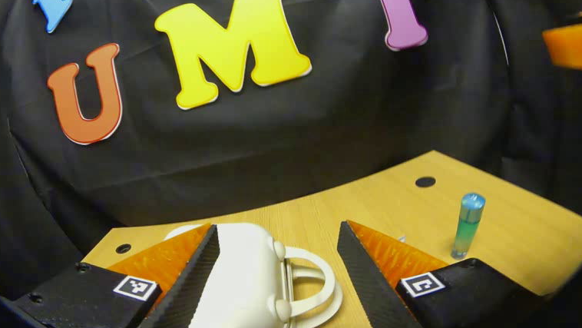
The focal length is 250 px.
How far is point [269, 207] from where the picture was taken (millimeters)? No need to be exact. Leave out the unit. 623
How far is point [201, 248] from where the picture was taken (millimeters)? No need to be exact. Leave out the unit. 118
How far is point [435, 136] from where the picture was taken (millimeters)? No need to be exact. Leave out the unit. 599
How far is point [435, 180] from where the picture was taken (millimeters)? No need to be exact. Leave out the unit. 515
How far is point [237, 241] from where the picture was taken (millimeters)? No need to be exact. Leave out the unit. 287
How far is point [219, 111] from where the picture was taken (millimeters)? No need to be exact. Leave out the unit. 535
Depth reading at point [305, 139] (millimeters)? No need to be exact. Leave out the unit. 574
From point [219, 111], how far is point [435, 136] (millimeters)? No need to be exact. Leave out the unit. 582
